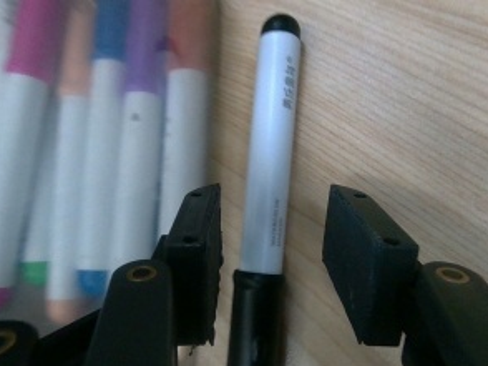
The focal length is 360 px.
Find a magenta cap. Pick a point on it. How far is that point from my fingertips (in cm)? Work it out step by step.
Where the fingertips would meet: at (267, 220), depth ≈ 11.2 cm
Magenta cap: at (37, 40), depth ≈ 14.0 cm
Forward = object depth − fingertip depth = 14.0 − 11.2 = 2.8 cm
Right of the fingertips ≈ -8.7 cm
Down from the fingertips ≈ -6.8 cm
Total distance = √(forward² + right² + down²) = √(2.8² + (-8.7)² + (-6.8)²) = 11.4 cm
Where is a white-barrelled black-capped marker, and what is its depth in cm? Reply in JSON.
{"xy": [254, 361], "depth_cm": 11.1}
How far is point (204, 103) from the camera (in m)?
0.131
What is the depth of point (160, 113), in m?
0.130
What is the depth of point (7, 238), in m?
0.138
